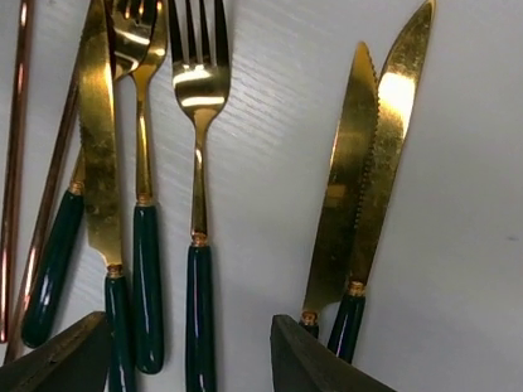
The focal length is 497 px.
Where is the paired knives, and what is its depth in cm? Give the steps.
Location: (376, 151)
Edges: (332, 166), (392, 181)
Size in the image = sqrt((392 - 332)^2 + (181 - 166)^2) = 62 px
True size: about 2.4 cm
Distance from the camera = focal length * true size / size in the image = 497 * 2.4 / 62 = 19.2 cm
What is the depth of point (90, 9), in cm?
20.2
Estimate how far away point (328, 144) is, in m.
0.20
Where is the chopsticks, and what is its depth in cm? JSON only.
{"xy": [18, 151], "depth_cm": 22.6}
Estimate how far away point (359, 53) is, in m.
0.19
